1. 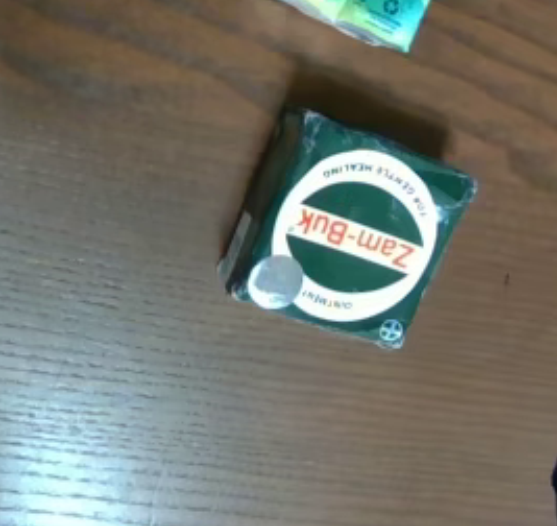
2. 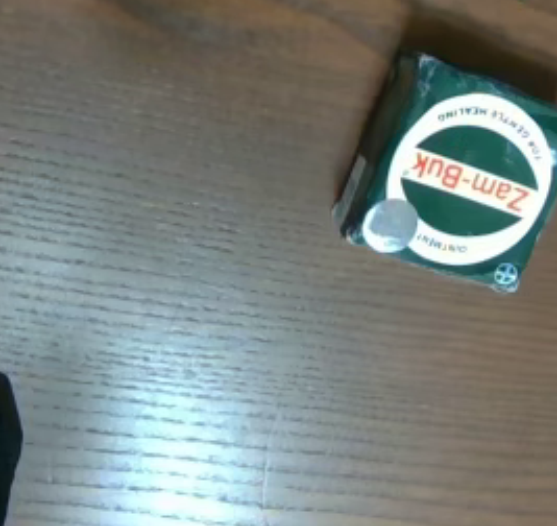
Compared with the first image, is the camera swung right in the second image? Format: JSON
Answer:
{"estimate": "no"}
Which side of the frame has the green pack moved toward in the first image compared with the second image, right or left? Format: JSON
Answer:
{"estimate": "left"}
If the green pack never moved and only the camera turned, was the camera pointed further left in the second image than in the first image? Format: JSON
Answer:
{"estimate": "yes"}
